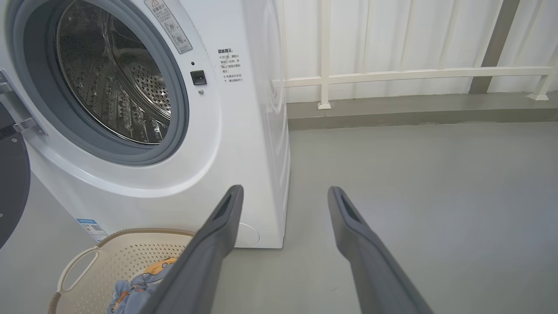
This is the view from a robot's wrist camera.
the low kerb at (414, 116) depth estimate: 41.6 in
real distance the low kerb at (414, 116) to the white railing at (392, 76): 8.9 in
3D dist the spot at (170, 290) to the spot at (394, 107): 49.5 in
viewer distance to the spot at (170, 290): 2.1 in
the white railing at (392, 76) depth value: 41.6 in
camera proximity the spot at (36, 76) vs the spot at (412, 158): The spot at (36, 76)
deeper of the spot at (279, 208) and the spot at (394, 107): The spot at (394, 107)
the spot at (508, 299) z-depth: 16.0 in
